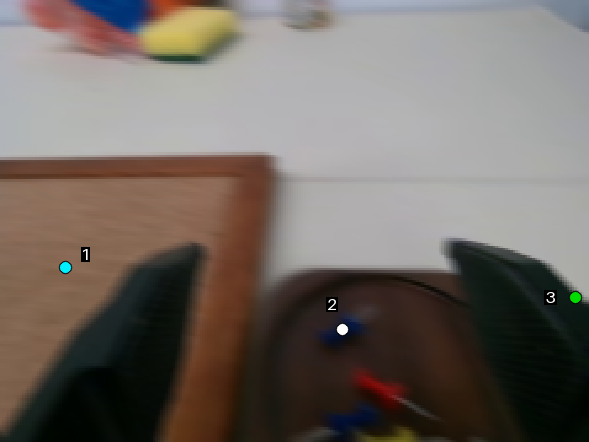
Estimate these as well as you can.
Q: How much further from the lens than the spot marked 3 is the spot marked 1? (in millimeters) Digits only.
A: 92
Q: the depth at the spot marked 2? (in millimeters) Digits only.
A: 133
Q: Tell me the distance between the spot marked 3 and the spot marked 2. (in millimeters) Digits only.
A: 80
